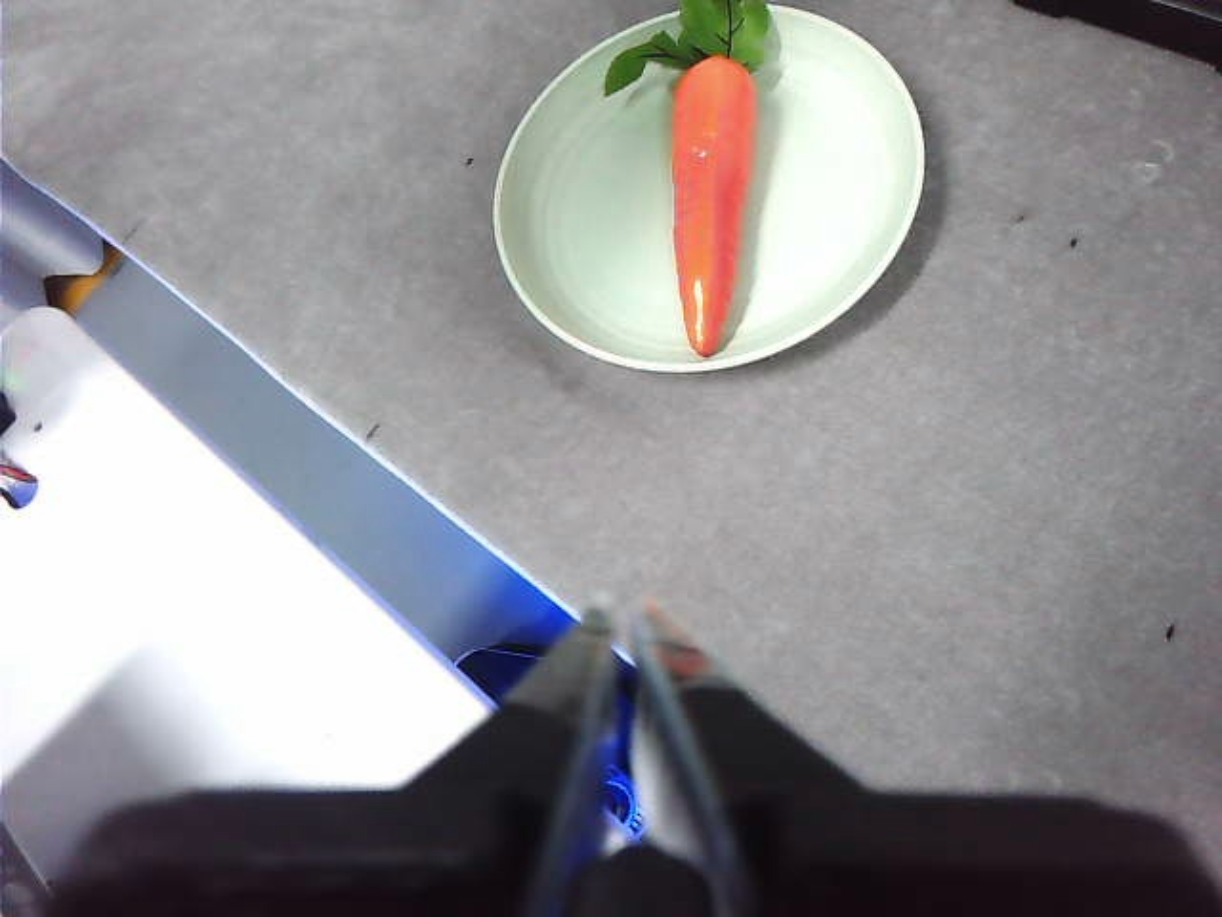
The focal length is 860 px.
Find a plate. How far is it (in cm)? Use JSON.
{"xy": [583, 182], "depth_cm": 44.2}
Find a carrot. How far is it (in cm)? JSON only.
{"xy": [718, 46], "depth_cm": 41.2}
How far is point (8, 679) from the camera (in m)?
0.41
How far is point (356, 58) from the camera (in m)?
0.51
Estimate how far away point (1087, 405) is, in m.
0.34
